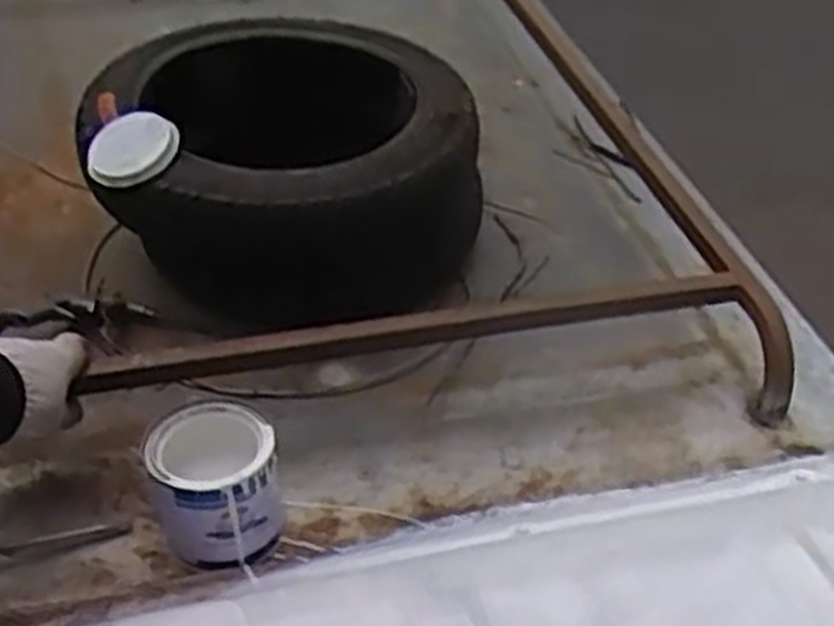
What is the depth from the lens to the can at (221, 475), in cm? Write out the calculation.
Opposite edges: (213, 401), (213, 568)
Physical size across the view ≈ 12.0 cm
Size in the image = 568 − 401 = 167 px
Focal length ≈ 1040 px
Depth = focal length × physical size / size in the image = 1040 × 12.0 / 167 = 74.7 cm
